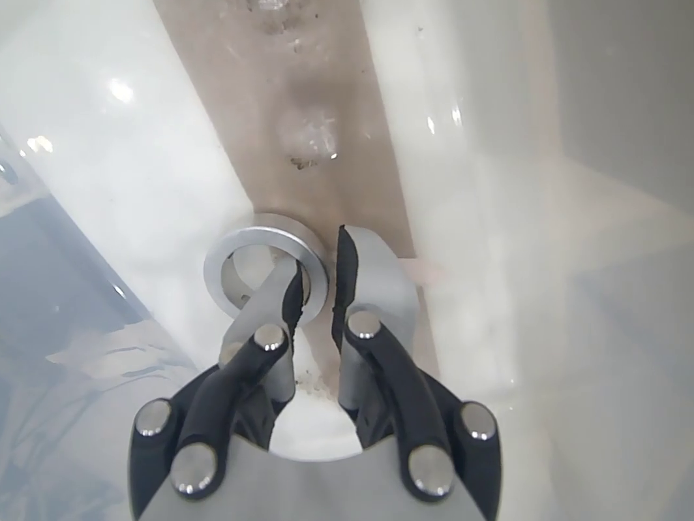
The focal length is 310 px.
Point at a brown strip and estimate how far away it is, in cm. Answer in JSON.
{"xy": [259, 13], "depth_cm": 9.0}
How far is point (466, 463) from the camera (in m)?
0.062
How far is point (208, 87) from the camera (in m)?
0.102
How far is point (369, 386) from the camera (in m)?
0.082
